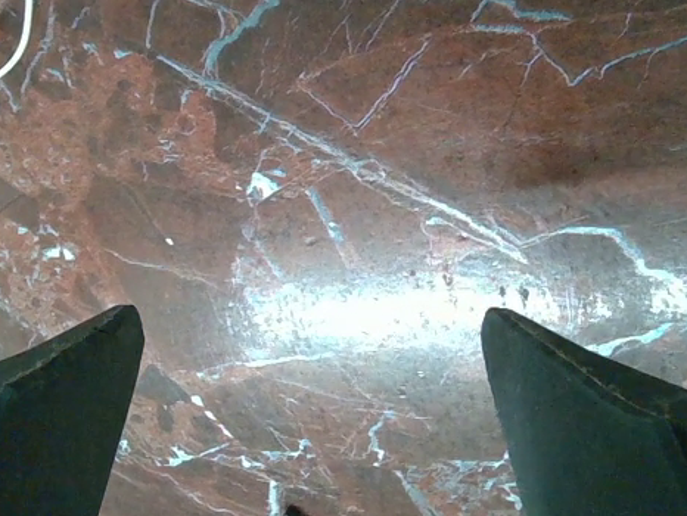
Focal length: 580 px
<question>Could you figure out which of the spot at 86,484 and the spot at 16,394 is farther away?</question>
<answer>The spot at 86,484 lies farther out.</answer>
<question>Tell me how far into the scene the spot at 453,242 sits, measured from the camera.</question>
<answer>I'd say 19.1 cm.</answer>
<question>The spot at 56,456: more than 16 cm from the lens or not? Answer yes or no.</question>
<answer>No</answer>
